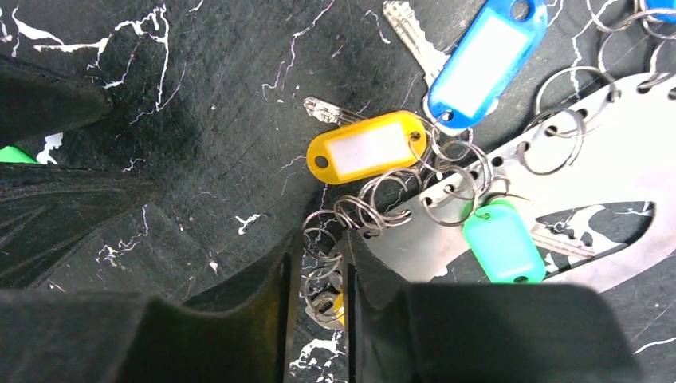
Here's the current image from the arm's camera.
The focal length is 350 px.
> If the yellow-tagged key near (358, 151) stays put, which way does the blue-tagged key near (470, 77) go to reach it, right or left?
A: right B: left
B
> Quick one: left or right to line the gripper up with the green key near (496, 233)?
A: left B: right
B
> Which way in the image, up or down, should the robot move the yellow-tagged key near (358, 151) to put it at the green key near (496, 233)?
A: up B: down
B
> Assuming the yellow-tagged key near (358, 151) stays put, should the blue-tagged key near (470, 77) be carried down or up in the picture to reach it?
A: up B: down
B
